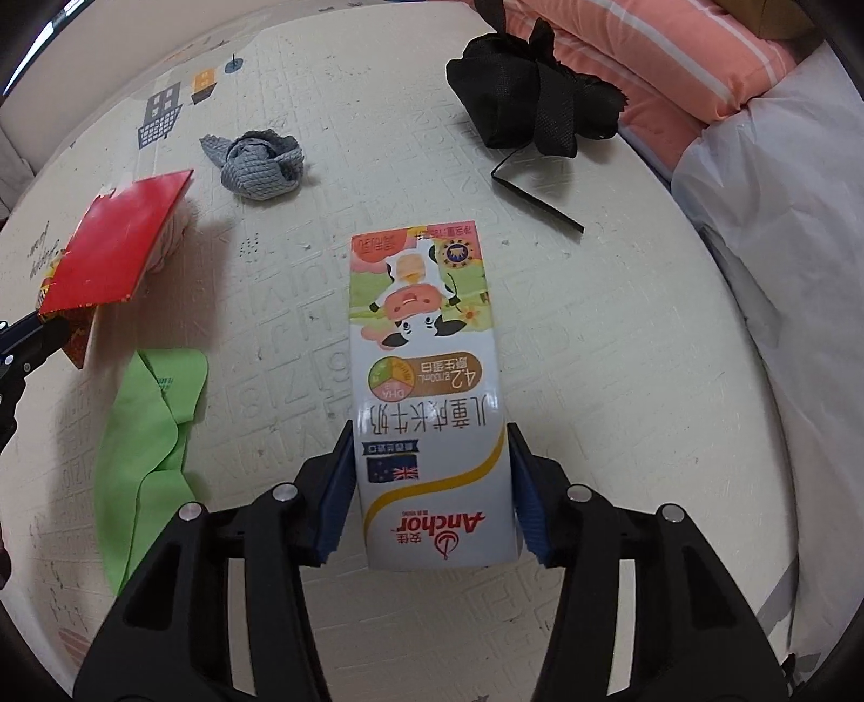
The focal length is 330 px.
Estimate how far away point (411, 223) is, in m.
0.17
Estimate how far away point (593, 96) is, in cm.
13.7
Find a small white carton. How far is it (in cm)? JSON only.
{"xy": [430, 437], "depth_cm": 9.7}
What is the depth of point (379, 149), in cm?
18.4
